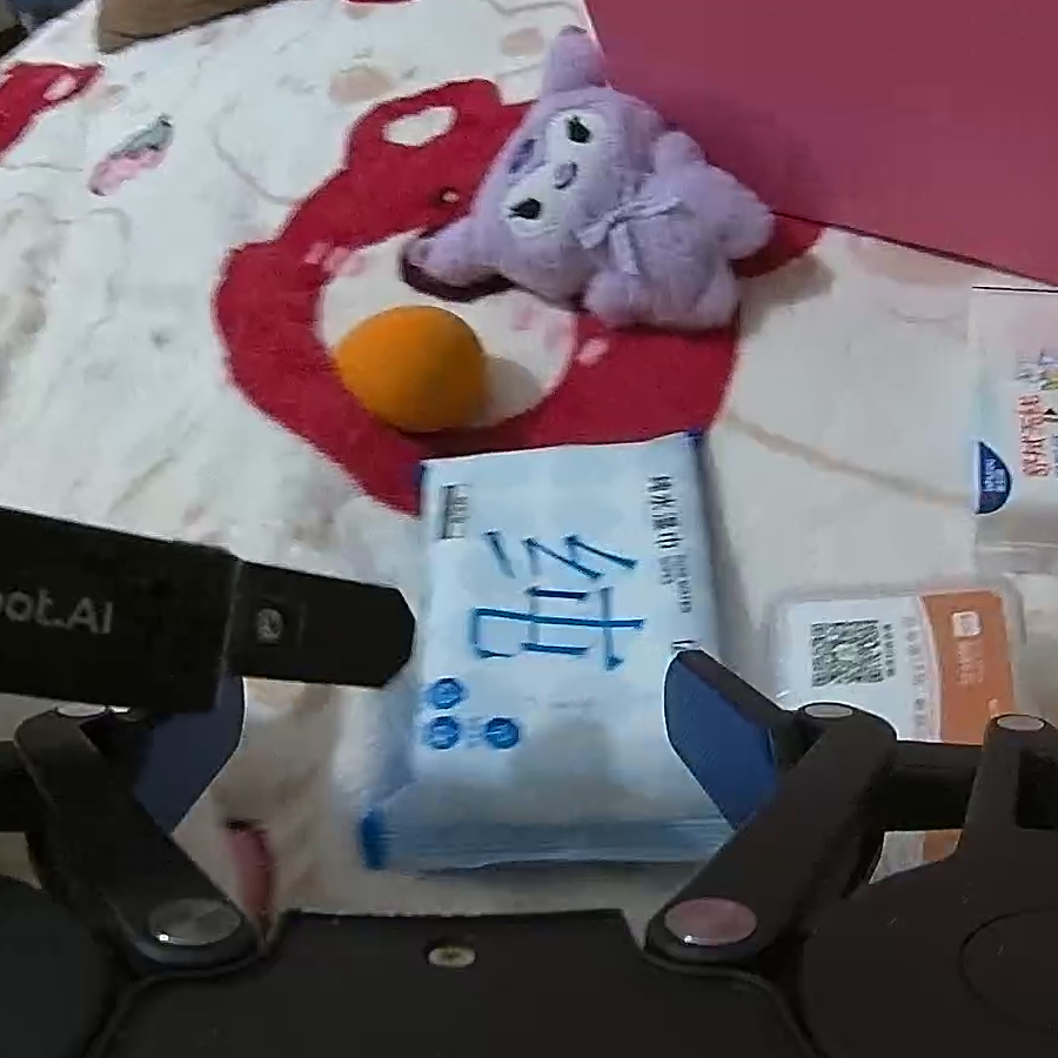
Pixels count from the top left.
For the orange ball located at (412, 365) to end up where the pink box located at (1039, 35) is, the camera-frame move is 16cm to the right, 8cm up and 10cm back.
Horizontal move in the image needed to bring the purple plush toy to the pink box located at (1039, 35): right.
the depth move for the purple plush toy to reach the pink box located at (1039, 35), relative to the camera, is closer
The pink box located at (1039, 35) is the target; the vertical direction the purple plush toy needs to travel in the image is up.
